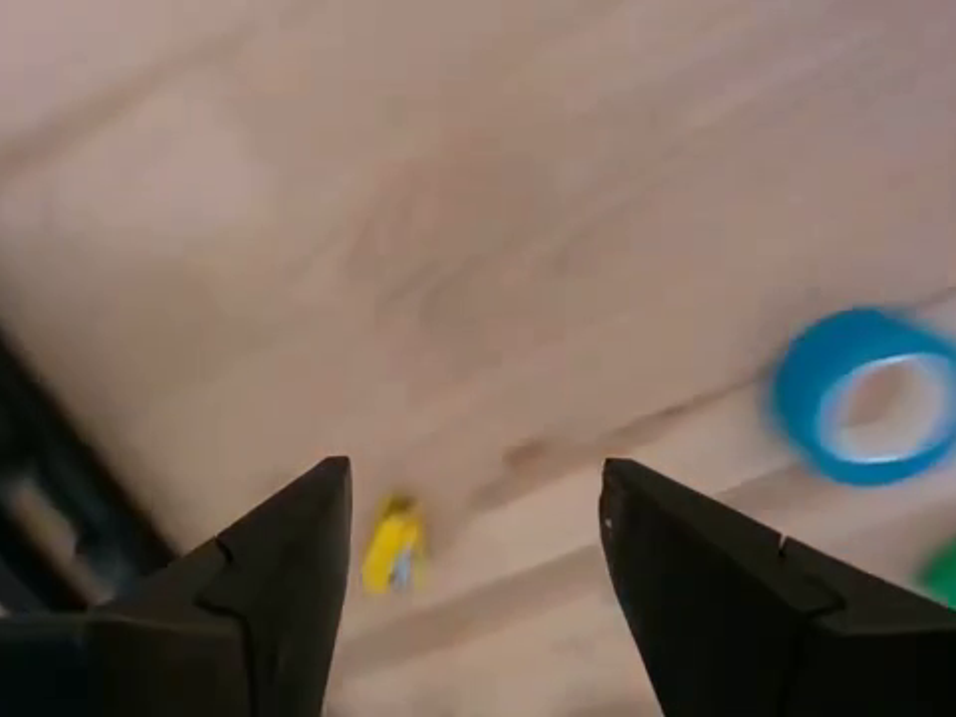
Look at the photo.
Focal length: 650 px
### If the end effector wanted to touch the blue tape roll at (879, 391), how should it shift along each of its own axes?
right: 6.3 inches, down: 1.3 inches and forward: 4.7 inches

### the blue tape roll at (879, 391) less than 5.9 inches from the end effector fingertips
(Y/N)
N

